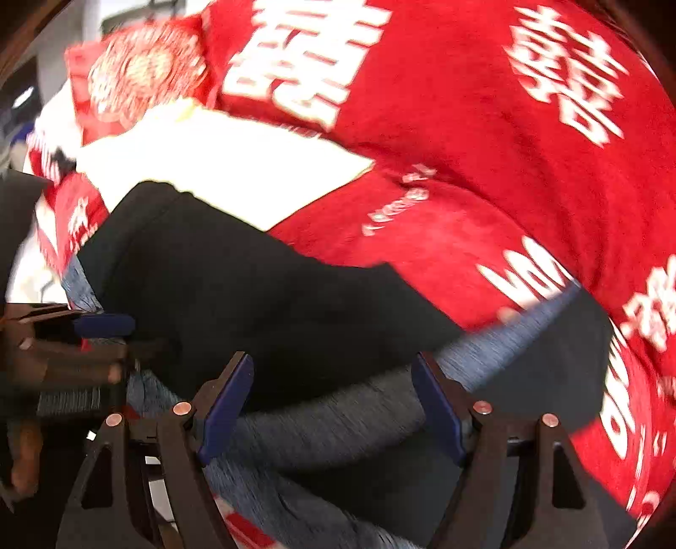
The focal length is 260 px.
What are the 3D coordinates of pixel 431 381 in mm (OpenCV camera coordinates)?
(39, 35, 92)

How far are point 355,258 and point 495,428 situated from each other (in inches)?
8.42

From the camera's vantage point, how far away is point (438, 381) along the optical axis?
0.088 m

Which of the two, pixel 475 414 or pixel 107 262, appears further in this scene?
pixel 107 262

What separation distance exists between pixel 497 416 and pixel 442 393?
2.2 centimetres

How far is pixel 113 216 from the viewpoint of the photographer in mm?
206

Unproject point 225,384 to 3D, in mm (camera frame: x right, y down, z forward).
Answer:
(-39, 35, 88)

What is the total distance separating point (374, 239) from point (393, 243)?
0.022 metres

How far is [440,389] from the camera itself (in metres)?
0.084

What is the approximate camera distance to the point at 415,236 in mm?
277

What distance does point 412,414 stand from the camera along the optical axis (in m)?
0.146

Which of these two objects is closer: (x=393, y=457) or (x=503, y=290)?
(x=393, y=457)

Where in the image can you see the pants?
(274, 305)

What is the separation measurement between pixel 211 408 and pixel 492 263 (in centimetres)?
27.9

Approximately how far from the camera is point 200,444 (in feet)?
0.200

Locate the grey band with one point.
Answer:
[338, 427]

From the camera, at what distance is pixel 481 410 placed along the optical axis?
0.229ft

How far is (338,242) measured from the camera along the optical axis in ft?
0.909

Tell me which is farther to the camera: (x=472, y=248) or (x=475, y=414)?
(x=472, y=248)
